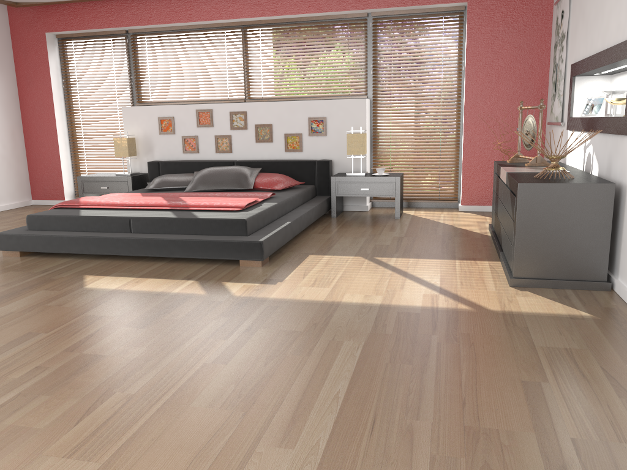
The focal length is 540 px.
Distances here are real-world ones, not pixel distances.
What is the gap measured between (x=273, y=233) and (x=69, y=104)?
14.4ft

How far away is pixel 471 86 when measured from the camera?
554 cm

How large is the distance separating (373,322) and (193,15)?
4748 mm

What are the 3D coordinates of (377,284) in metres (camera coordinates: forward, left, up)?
(3.29, -0.39, -0.30)

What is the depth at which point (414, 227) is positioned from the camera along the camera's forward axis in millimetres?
4970

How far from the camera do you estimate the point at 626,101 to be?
295 centimetres

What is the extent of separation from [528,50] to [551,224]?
2.98 meters

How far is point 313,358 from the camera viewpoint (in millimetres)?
2278

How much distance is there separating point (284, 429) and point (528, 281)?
196 cm

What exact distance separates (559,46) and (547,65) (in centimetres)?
56

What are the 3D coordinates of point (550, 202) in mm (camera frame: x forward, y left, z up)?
(3050, -1329, 181)

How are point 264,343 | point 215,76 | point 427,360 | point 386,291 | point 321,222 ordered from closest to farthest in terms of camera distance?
point 427,360
point 264,343
point 386,291
point 321,222
point 215,76

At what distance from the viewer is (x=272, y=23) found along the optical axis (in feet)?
20.0

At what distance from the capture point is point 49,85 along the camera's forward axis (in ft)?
21.9

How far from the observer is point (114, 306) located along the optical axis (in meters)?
3.00

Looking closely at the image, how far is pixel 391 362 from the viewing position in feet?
7.29

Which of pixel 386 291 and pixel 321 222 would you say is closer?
pixel 386 291

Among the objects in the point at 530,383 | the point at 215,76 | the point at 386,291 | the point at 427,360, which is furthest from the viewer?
the point at 215,76

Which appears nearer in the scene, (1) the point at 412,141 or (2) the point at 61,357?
(2) the point at 61,357

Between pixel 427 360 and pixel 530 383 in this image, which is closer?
pixel 530 383

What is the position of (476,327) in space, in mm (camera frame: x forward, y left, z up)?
(2577, -771, -437)

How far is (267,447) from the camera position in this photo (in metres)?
1.66

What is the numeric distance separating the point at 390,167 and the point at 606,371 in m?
4.18
